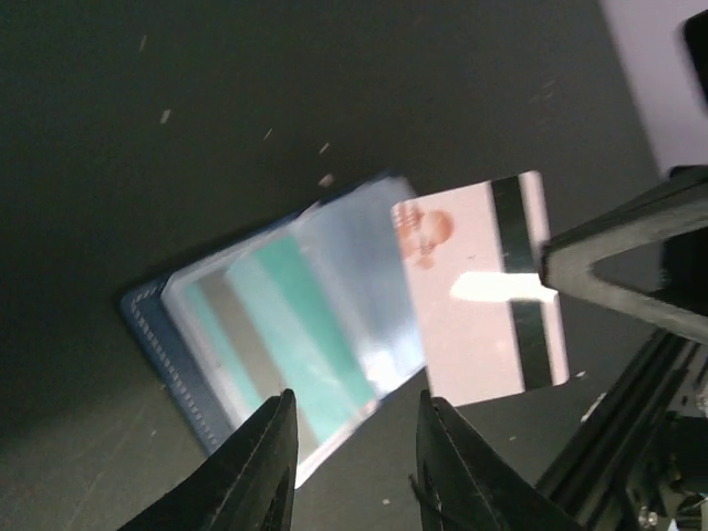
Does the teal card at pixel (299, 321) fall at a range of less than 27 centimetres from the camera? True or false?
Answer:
true
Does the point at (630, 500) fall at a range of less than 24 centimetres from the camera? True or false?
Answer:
false
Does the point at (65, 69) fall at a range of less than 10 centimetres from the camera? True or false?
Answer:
false
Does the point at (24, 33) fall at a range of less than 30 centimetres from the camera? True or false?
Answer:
true
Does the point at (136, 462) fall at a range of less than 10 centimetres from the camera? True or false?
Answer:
false
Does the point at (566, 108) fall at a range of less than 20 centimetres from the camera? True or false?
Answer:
false
